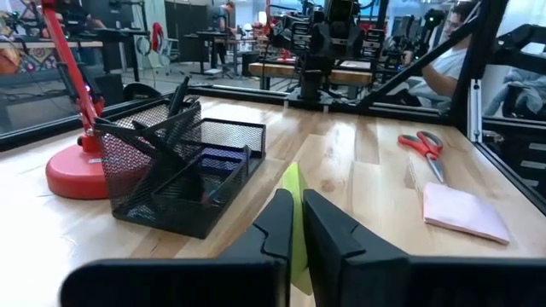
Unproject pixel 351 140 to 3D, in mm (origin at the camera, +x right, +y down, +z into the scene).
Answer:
(150, -31, 540)

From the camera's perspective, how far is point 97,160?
346mm

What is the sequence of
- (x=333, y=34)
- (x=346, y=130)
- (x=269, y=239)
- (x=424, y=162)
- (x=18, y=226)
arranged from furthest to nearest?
(x=346, y=130) > (x=333, y=34) > (x=424, y=162) > (x=18, y=226) > (x=269, y=239)

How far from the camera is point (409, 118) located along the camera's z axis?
693 millimetres

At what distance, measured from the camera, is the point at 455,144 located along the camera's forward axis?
1.789ft

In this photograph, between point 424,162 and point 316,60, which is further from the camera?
point 316,60

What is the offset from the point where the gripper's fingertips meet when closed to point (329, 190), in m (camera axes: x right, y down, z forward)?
(0.061, 0.026, 0.251)

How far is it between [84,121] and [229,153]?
0.185 meters

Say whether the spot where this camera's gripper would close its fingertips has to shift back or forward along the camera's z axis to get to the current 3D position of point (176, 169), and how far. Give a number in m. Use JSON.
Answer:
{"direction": "forward", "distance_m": 0.185}

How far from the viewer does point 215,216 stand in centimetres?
27.9

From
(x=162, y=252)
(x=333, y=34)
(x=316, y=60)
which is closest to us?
(x=162, y=252)

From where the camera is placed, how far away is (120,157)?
0.851 ft

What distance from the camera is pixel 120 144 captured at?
25.2cm

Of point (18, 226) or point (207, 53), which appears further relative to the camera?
point (207, 53)

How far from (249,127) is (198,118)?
0.390 feet

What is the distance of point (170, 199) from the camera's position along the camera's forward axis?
25.4 centimetres

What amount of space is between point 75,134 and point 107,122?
13.12 inches

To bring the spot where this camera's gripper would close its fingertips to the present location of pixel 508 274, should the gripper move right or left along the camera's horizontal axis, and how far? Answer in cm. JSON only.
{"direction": "right", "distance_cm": 2.0}

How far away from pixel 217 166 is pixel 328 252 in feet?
0.975

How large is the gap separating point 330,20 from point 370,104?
0.259 m

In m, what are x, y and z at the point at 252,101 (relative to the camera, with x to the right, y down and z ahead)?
(-0.064, -0.162, 0.814)

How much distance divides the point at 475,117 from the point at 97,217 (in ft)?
2.308

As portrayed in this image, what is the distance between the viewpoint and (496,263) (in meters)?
0.035

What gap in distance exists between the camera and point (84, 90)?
34.1 cm

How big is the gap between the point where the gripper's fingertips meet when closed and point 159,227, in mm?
212

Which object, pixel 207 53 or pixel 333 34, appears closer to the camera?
pixel 333 34

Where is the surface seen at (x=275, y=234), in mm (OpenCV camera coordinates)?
(0, 20, 69)
